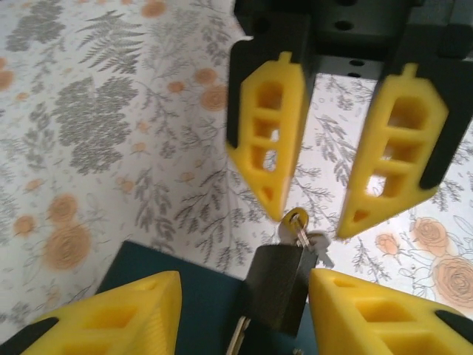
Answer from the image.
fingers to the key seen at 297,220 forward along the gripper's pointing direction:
3 cm
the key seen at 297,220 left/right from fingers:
2 cm to the right
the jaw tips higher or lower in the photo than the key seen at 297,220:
lower
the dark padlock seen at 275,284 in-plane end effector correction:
1 cm to the right; 1 cm down
